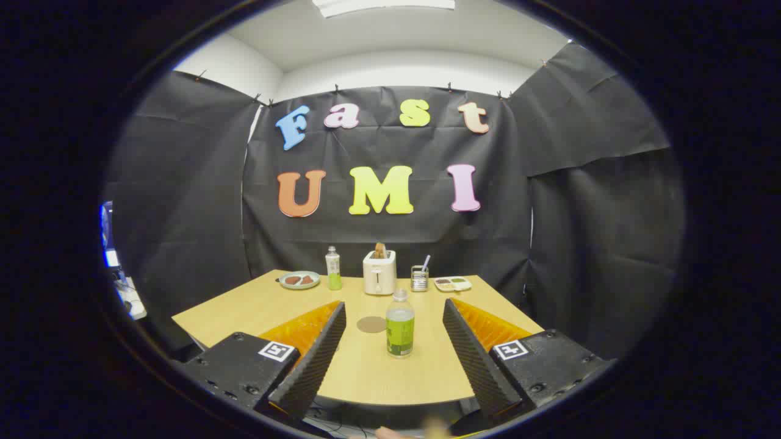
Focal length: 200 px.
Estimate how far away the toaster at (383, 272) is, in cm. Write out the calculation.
Actual size ≈ 12.5 cm
Edges: (363, 272), (396, 272)
Apparent size = 396 − 363 = 33 px
Depth = focal length × actual size / apparent size = 200 × 12.5 / 33 = 75.8 cm
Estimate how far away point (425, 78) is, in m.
1.020
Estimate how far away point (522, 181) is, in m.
0.953
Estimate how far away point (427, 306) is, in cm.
61.6
